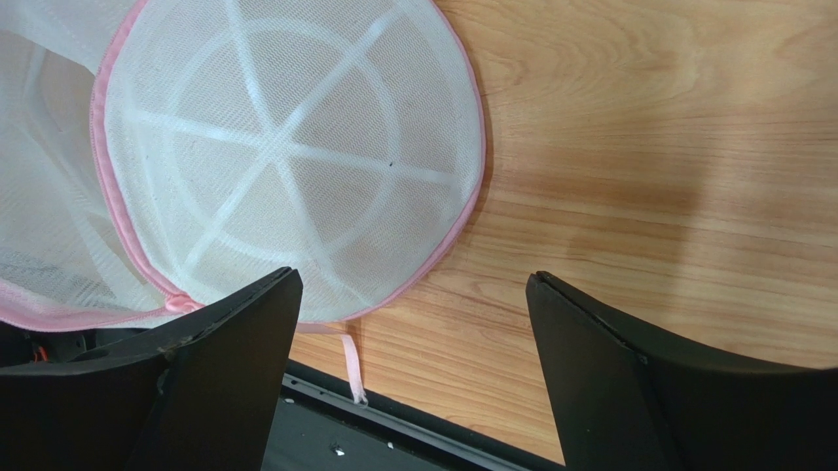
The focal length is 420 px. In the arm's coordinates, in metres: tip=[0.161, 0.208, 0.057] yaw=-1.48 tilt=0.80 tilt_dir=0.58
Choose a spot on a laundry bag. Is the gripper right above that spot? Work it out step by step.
Laundry bag: pixel (280, 151)
Spot straight below the gripper: (458, 253)
Gap right in the picture: about -0.050 m
Gap up in the picture: about 0.046 m
Picture right, in the arm's axes = (cos(yaw), sin(yaw)) = (cos(-1.48), sin(-1.48)) = (0.091, -0.996)
Picture up, in the arm's axes = (-sin(yaw), cos(yaw)) = (0.996, 0.091)
Move = gap right * picture right + gap up * picture up = -0.050 * (0.091, -0.996) + 0.046 * (0.996, 0.091) = (0.041, 0.054) m
New position = tip + move = (0.161, 0.208) + (0.041, 0.054) = (0.202, 0.262) m
Length of the move = sqrt(0.041^2 + 0.054^2) = 0.068 m
Lined up (within 0.02 m)? 0.068 >= 0.02, so no
